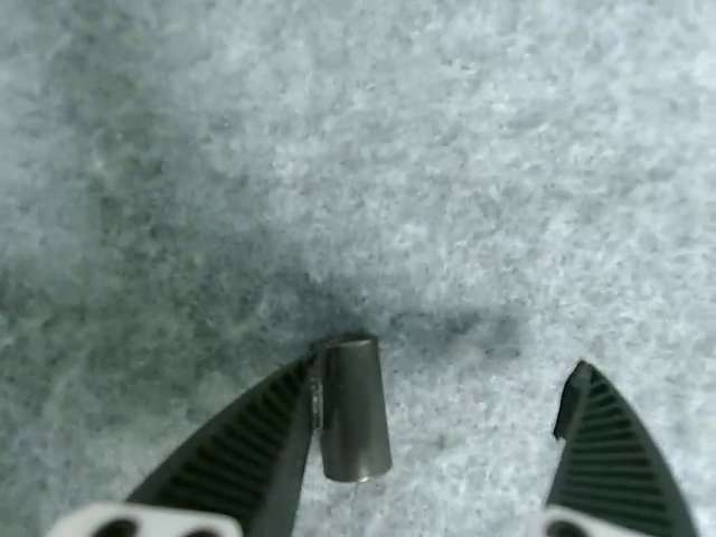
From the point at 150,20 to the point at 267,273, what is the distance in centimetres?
8.1

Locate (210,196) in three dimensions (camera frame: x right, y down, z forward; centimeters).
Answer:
(-4.4, -2.0, 14.0)

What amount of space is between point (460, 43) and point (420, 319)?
0.250 ft

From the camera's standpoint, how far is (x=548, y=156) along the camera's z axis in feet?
0.447

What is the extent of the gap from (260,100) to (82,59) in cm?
5.4

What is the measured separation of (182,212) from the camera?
141 mm

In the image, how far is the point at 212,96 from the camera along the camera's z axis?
14.3 cm

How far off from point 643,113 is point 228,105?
4.47 inches

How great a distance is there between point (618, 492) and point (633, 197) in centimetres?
8.4

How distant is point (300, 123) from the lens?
14.0 centimetres

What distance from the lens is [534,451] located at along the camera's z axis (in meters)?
0.136

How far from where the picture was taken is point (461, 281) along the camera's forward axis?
137 mm

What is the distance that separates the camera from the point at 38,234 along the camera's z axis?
143 millimetres

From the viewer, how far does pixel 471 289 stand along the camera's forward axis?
0.137m

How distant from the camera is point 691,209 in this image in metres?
0.136

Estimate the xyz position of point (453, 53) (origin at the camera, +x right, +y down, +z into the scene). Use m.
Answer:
(0.023, -0.059, 0.138)

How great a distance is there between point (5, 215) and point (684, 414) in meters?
0.196

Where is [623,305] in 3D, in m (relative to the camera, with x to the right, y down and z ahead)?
(0.068, 0.010, 0.136)
